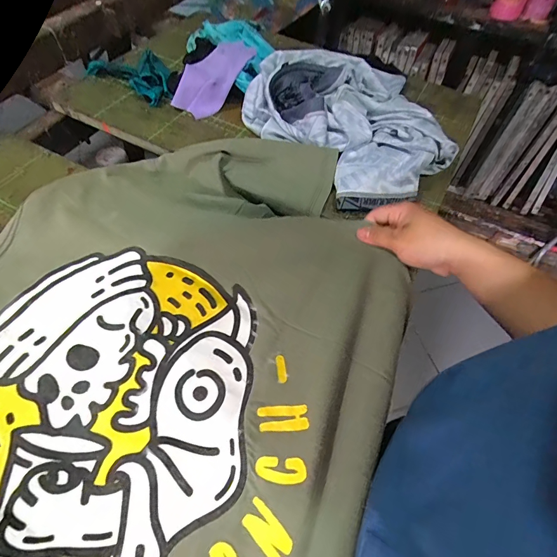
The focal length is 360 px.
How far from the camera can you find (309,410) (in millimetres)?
301

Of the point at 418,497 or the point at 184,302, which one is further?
the point at 184,302

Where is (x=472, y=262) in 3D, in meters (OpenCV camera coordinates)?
(0.175, -0.015, 0.325)

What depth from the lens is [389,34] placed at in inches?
55.45

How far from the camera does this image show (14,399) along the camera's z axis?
31.0cm

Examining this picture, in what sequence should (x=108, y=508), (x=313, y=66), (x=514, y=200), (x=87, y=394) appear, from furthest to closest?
(x=514, y=200) > (x=313, y=66) > (x=87, y=394) > (x=108, y=508)

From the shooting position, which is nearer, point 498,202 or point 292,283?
point 292,283

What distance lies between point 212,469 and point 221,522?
0.120 ft

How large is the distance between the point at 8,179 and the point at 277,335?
413 mm

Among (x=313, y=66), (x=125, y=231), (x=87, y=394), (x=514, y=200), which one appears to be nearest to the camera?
(x=87, y=394)

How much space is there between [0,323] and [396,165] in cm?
47.4

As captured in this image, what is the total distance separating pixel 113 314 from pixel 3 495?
16.0 centimetres

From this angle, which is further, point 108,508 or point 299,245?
point 299,245

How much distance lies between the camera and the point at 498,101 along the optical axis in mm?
1358

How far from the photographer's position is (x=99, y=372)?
0.327m

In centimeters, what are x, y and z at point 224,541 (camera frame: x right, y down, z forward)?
(-3.9, 19.1, 26.2)

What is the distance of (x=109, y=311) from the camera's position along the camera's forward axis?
1.184 feet

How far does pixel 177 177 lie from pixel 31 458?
353mm

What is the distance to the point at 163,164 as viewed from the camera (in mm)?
508

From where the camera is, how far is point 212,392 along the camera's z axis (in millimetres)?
319

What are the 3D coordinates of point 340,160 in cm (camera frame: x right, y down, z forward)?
(8.1, -15.4, 47.1)

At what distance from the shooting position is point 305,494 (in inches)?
10.59

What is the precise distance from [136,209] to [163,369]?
0.202 meters
